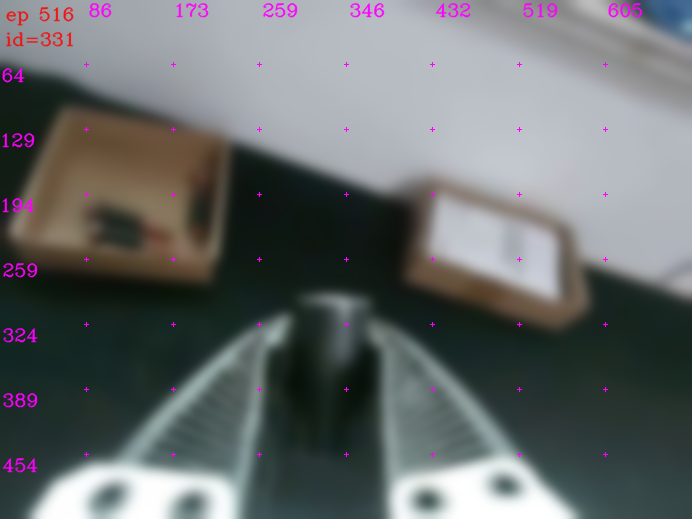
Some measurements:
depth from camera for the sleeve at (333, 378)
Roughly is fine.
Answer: 12 centimeters
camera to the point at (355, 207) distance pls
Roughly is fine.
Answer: 57 centimeters
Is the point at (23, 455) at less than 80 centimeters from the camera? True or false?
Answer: true
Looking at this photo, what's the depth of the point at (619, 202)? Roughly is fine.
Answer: 56 centimeters
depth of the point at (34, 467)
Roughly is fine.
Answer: 34 centimeters
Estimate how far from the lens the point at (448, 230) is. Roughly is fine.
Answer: 52 centimeters
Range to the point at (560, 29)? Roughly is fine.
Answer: 41 centimeters
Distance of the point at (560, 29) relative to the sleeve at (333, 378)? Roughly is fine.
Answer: 40 centimeters
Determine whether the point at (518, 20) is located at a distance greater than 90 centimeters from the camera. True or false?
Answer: false
